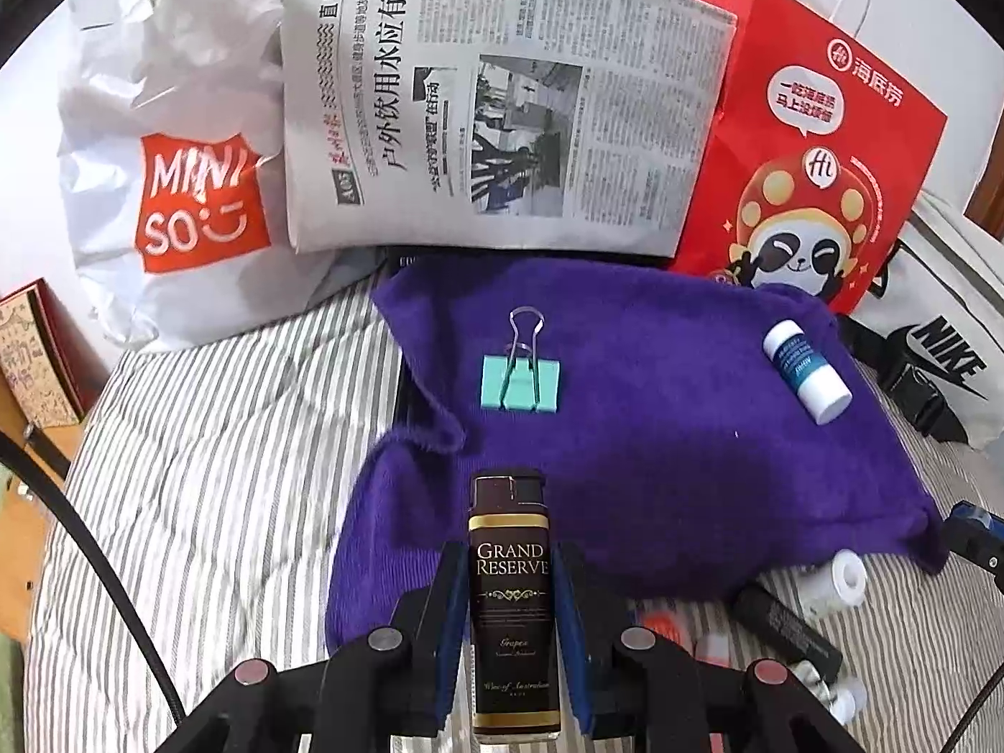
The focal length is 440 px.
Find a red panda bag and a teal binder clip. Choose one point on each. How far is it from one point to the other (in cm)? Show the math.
Red panda bag: pixel (821, 142), depth: about 20.6 cm
Teal binder clip: pixel (517, 380), depth: about 23.7 cm
Gap in the image plane: about 29.4 cm
Depth gap = 23.7 - 20.6 = 3.1 cm
Total distance = sqrt(gap in the image plane^2 + depth gap^2) = sqrt(29.4^2 + 3.1^2) = 29.6 cm
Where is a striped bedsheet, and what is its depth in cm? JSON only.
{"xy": [214, 470], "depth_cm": 20.5}
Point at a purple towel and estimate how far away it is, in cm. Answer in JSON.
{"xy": [689, 474], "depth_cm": 22.7}
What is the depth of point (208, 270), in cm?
19.8
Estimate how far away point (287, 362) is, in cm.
25.7
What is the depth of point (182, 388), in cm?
23.6
